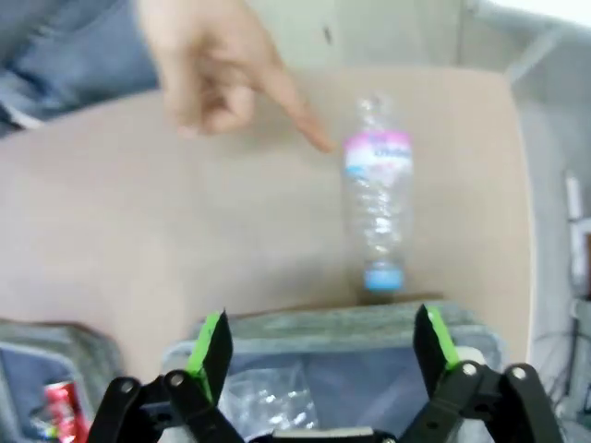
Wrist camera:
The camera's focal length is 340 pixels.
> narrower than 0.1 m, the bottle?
yep
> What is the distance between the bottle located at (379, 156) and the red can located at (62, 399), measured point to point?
about 0.408 m
